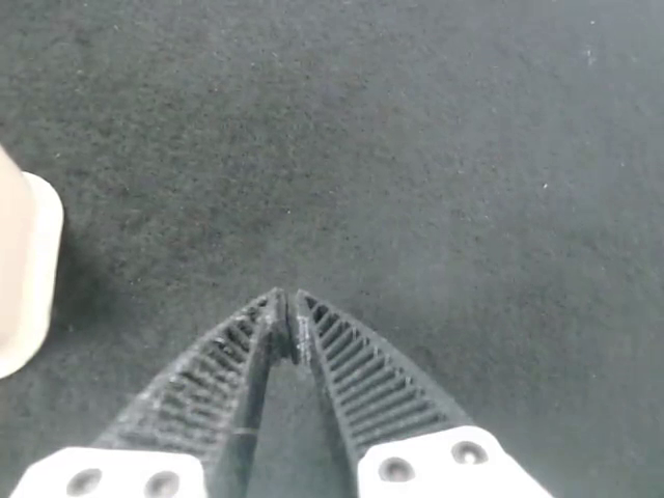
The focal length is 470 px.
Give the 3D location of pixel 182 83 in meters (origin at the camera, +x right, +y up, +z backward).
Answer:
(-0.061, 0.067, -0.200)

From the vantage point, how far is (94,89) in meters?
0.19

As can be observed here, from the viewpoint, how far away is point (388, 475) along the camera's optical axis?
7.5 centimetres

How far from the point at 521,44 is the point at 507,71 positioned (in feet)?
0.07

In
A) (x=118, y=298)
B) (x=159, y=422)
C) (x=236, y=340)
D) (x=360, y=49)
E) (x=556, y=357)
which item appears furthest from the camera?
(x=360, y=49)

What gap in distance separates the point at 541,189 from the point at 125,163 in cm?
17.7

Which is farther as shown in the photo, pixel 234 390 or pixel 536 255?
pixel 536 255

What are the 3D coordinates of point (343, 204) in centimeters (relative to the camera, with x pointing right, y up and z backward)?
(0.7, 1.5, -19.3)

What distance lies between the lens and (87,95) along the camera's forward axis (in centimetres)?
19.0

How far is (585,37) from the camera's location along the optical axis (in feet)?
0.82

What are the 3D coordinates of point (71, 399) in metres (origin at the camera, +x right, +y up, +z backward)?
(-0.082, -0.051, -0.153)

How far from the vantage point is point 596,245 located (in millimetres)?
207

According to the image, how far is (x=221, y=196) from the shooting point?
0.608 ft

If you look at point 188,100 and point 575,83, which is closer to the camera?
point 188,100

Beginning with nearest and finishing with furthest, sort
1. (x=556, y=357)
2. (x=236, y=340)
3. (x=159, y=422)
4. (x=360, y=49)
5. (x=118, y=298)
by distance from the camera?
(x=159, y=422) < (x=236, y=340) < (x=118, y=298) < (x=556, y=357) < (x=360, y=49)

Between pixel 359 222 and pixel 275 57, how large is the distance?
86 millimetres

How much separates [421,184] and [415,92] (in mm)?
47

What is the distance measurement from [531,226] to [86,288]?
7.04 inches

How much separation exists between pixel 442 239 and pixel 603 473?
10.5 cm

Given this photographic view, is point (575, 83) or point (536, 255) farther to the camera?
point (575, 83)

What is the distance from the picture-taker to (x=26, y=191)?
15.5cm

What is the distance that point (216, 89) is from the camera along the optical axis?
20.1cm

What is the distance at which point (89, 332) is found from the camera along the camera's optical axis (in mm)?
160
